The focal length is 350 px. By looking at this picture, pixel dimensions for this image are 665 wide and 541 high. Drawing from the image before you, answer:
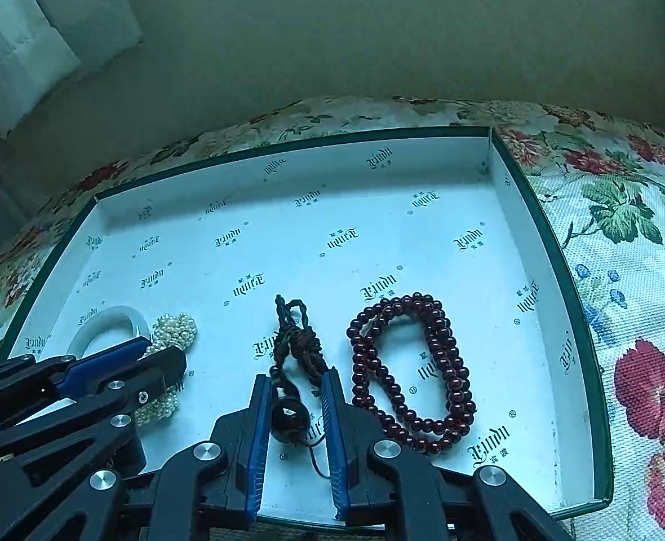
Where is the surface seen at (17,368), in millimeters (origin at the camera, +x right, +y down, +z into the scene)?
(-144, 42, 104)

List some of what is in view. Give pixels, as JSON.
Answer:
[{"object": "floral cloth", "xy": [643, 271]}, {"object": "white bangle", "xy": [107, 316]}, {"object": "pearl bracelet", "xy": [178, 330]}, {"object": "black cord pendant", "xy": [299, 342]}, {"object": "dark red bead bracelet", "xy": [457, 373]}]

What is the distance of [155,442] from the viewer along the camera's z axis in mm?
133

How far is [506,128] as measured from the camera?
0.949 ft

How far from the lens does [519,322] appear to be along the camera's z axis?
0.142 meters

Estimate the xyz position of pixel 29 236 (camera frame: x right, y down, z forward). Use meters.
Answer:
(-0.464, -0.066, 0.380)

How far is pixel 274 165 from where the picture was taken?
0.229 metres

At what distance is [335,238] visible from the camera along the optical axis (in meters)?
0.198

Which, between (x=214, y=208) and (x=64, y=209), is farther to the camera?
(x=64, y=209)

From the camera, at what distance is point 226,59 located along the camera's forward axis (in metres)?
0.376

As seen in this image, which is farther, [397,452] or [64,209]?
[64,209]

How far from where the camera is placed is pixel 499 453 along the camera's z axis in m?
0.107

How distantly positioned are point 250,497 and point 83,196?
50.8 centimetres

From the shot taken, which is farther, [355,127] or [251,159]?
[355,127]

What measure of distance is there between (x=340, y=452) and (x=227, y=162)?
212 millimetres

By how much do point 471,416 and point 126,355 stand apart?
15.3 cm

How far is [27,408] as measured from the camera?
0.095 m

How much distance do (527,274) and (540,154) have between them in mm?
168
